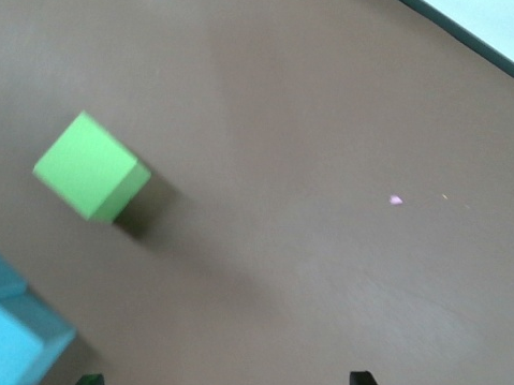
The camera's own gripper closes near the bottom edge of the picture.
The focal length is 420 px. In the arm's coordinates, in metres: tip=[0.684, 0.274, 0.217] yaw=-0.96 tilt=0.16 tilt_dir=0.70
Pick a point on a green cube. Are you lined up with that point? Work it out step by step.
Green cube: pixel (87, 166)
Where the gripper would land: (245, 302)
Offset right in the image ≈ -0.121 m
Offset up in the image ≈ 0.117 m
Image right, in the arm's axes = (cos(yaw), sin(yaw)) = (cos(-0.96), sin(-0.96)) = (0.574, -0.819)
Image up, in the arm's axes = (-sin(yaw), cos(yaw)) = (0.819, 0.574)
Move = offset right × image right + offset up × image up = -0.121 × (0.574, -0.819) + 0.117 × (0.819, 0.574) = (0.026, 0.166) m
Goal = tip + move = (0.684, 0.274) + (0.026, 0.166) = (0.710, 0.440) m
Distance to move = √(0.026² + 0.166²) = 0.168 m
Lined up (within 0.02 m)? 0.168 ≥ 0.02, so no
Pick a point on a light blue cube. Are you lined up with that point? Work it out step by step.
Light blue cube: pixel (15, 337)
Where the gripper would land: (245, 302)
Offset right in the image ≈ -0.178 m
Offset up in the image ≈ -0.017 m
Image right, in the arm's axes = (cos(yaw), sin(yaw)) = (cos(-0.96), sin(-0.96)) = (0.574, -0.819)
Image up, in the arm's axes = (-sin(yaw), cos(yaw)) = (0.819, 0.574)
Move = offset right × image right + offset up × image up = -0.178 × (0.574, -0.819) + (-0.017) × (0.819, 0.574) = (-0.116, 0.136) m
Goal = tip + move = (0.684, 0.274) + (-0.116, 0.136) = (0.568, 0.410) m
Distance to move = √((-0.116)² + 0.136²) = 0.179 m
Lined up (within 0.02 m)? 0.179 ≥ 0.02, so no
